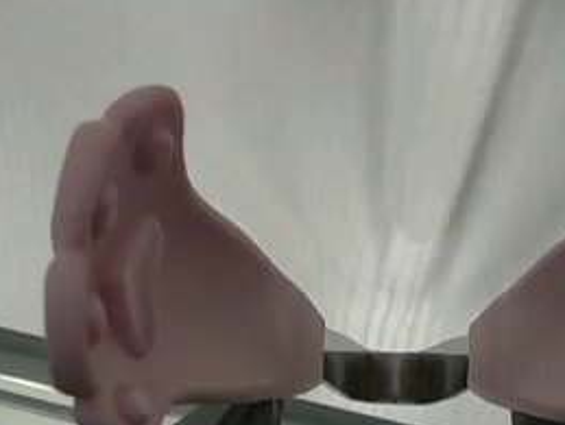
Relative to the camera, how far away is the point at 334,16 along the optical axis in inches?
7.93

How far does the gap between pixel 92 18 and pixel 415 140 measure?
84 millimetres

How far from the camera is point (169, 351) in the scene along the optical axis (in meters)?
0.10

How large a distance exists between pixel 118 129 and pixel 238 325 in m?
0.04

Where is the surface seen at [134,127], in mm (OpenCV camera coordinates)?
(-14, -8, 88)

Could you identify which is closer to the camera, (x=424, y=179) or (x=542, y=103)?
(x=542, y=103)

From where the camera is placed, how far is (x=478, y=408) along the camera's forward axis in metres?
0.28

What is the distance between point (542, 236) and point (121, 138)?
0.540ft

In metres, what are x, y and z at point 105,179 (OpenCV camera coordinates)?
(-0.016, -0.003, 0.084)

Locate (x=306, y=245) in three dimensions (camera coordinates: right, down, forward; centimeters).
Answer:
(0.7, 1.0, 24.9)

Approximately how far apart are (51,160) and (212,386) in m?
0.16

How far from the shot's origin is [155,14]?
0.21 m

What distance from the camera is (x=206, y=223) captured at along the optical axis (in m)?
0.11

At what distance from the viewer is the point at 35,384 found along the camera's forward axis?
322 millimetres

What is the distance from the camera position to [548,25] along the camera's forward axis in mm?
189

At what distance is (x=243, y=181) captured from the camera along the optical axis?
0.786 ft

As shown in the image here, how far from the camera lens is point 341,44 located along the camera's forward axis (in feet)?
0.67

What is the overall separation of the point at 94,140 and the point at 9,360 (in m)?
0.26

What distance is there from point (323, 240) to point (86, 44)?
81mm
